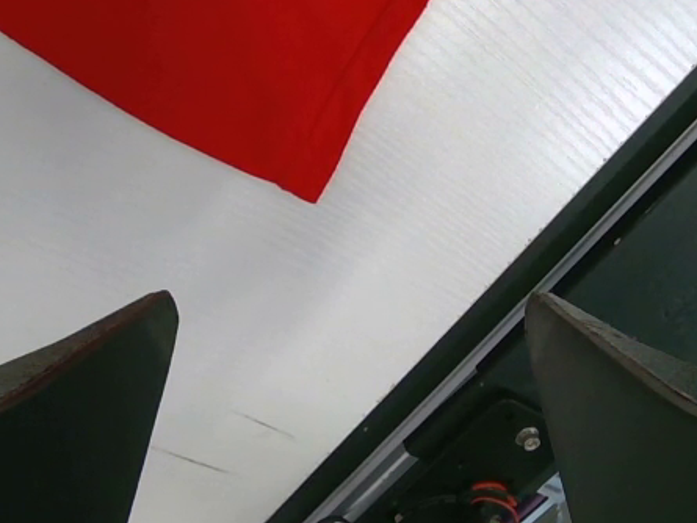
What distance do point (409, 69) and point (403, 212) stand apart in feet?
0.21

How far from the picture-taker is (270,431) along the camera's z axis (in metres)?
0.33

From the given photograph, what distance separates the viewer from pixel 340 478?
1.211 ft

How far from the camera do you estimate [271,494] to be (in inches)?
14.04

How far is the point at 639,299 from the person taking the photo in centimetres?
32.0

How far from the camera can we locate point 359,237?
276 mm

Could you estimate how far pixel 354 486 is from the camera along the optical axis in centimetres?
37.1

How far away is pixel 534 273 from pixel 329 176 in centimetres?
12.6

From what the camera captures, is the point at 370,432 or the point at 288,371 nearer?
the point at 288,371

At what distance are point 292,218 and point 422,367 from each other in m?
0.12

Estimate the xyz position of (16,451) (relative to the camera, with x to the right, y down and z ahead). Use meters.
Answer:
(-0.044, 0.025, 0.083)

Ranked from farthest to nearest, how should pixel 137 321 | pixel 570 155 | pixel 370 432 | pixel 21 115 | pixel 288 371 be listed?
pixel 370 432, pixel 288 371, pixel 570 155, pixel 21 115, pixel 137 321

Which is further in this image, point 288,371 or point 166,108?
point 288,371

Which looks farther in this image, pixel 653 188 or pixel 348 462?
pixel 348 462

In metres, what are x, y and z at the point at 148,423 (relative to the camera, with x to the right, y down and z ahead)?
(-0.043, 0.035, 0.134)

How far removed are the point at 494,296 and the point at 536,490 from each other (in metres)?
0.16

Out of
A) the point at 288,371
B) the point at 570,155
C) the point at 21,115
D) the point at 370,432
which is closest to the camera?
the point at 21,115

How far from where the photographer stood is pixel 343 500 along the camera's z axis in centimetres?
37.4

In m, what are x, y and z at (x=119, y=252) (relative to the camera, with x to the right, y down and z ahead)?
(-0.096, -0.004, 0.259)

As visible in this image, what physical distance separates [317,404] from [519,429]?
0.12m

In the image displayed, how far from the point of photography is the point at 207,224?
10.20 inches

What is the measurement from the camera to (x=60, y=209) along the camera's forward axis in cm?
24.4

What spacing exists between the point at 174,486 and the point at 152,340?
9.21 inches
